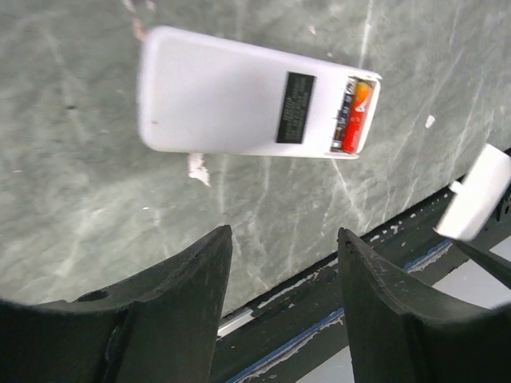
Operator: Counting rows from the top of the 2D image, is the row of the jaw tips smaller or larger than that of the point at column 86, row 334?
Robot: smaller
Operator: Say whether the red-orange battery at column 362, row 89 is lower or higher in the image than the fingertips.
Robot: higher
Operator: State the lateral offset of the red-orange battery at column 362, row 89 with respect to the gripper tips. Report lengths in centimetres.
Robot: 4.3 centimetres to the right
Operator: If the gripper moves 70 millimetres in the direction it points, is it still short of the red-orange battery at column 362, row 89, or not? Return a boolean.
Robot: true
